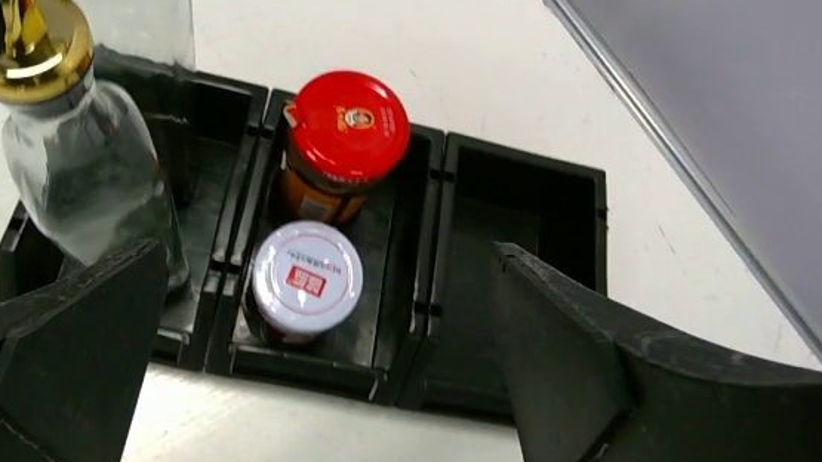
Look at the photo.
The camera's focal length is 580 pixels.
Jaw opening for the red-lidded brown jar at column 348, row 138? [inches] 2.5 in
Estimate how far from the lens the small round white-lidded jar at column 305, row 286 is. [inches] 12.5 in
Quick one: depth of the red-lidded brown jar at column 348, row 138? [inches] 12.2 in
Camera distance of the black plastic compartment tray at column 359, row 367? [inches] 14.1 in
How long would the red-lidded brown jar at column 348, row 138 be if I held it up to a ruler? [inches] 3.7 in
